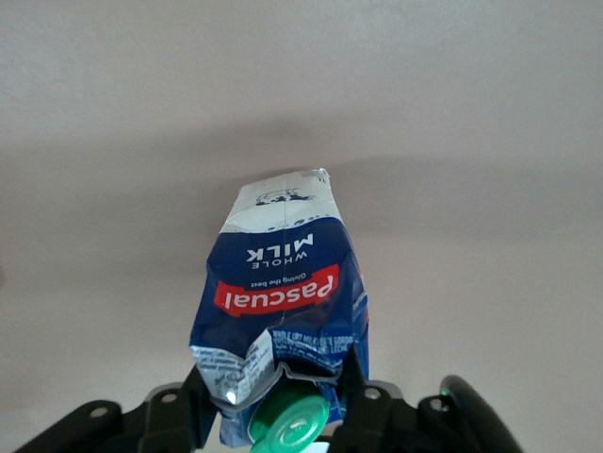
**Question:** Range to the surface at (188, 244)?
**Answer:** 423 millimeters

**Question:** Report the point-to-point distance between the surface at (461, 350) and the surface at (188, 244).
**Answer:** 359 millimeters

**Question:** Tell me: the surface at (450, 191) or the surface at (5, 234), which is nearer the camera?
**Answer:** the surface at (450, 191)

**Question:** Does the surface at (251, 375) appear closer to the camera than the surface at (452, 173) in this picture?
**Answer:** yes

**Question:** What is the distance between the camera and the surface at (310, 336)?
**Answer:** 118 millimeters

